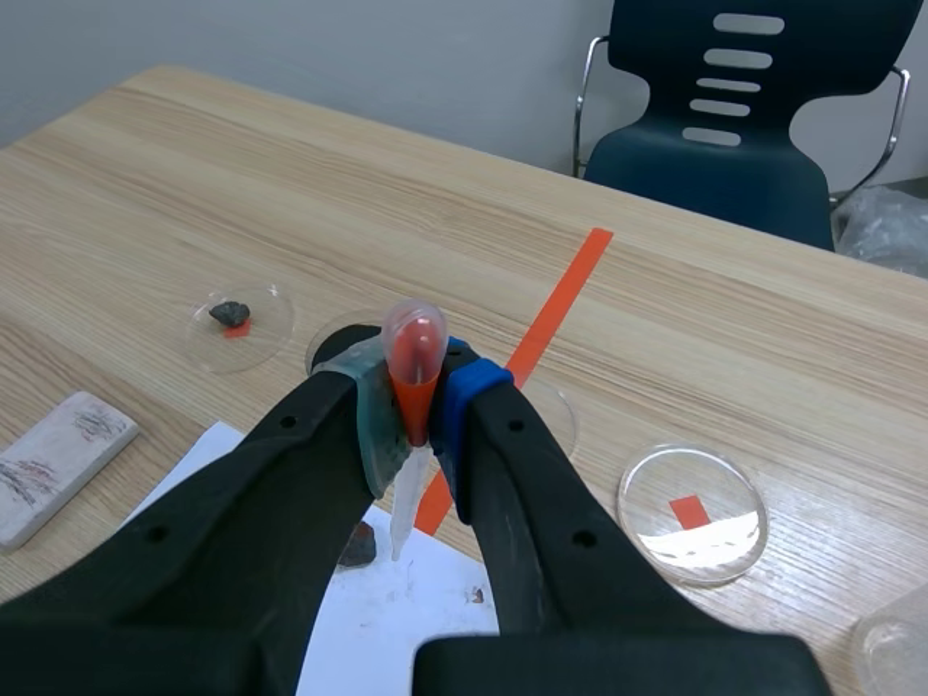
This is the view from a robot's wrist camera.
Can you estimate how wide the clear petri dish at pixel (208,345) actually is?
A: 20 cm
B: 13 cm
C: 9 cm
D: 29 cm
C
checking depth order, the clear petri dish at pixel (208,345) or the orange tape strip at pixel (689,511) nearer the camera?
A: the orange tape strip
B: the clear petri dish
A
